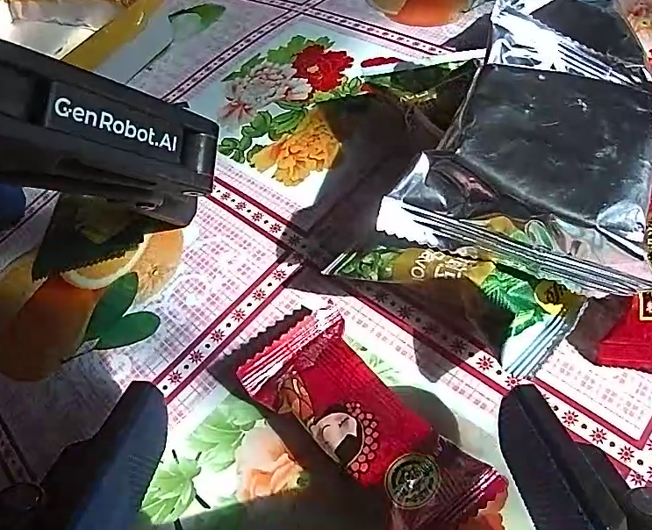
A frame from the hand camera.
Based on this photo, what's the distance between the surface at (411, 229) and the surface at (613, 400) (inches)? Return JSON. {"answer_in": 2.9}
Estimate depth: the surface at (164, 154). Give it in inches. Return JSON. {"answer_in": 4.9}
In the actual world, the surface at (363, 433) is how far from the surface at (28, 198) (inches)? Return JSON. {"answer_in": 7.7}
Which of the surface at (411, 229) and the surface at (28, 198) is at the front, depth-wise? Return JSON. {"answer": "surface at (411, 229)"}
